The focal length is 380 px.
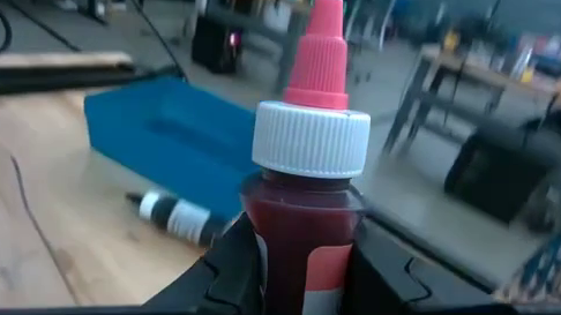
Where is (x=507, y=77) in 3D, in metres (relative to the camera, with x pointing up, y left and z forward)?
(0.526, -1.498, 2.524)

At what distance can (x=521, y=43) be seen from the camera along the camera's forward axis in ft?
9.19

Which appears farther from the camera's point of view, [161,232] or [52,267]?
[161,232]

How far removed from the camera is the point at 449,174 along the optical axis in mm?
2719

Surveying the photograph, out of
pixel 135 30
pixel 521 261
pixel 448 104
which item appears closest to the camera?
pixel 521 261

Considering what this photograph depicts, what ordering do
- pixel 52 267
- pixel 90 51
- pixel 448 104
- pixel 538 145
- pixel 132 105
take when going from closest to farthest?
pixel 52 267
pixel 132 105
pixel 538 145
pixel 448 104
pixel 90 51

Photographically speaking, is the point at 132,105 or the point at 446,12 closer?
the point at 132,105

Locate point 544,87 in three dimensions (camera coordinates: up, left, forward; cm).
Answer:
(44.5, -166.8, 241.8)

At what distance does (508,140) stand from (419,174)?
63.2 centimetres

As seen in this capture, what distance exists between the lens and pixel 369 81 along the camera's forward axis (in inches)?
148.97

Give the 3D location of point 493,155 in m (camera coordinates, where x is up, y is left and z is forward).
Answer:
(0.014, -1.402, 2.504)

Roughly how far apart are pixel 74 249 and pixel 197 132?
0.31 m

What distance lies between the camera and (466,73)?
2.75 m

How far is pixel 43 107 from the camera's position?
1.849 ft

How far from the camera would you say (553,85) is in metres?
2.44

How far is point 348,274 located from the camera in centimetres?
8.3

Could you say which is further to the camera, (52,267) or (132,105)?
(132,105)

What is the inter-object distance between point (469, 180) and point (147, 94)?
2.54 metres

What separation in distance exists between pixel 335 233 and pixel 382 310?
1.7 cm

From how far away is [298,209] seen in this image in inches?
3.00

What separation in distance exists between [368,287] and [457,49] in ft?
10.16

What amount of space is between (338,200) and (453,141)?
10.984 ft

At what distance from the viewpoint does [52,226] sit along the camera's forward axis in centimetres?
36.2
